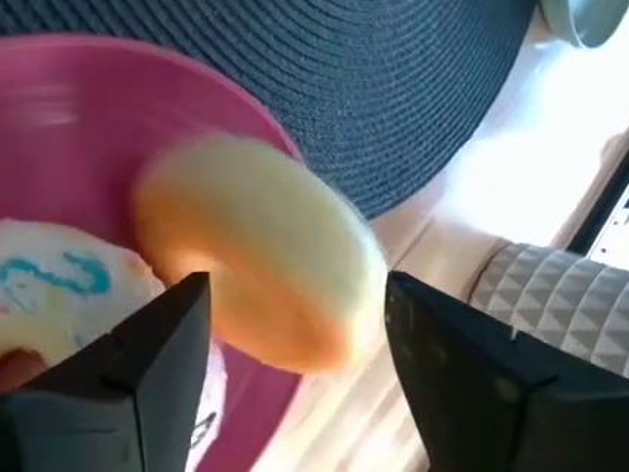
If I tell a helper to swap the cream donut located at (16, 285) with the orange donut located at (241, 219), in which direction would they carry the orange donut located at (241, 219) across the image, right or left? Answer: left
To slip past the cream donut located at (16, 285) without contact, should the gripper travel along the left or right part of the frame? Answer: right
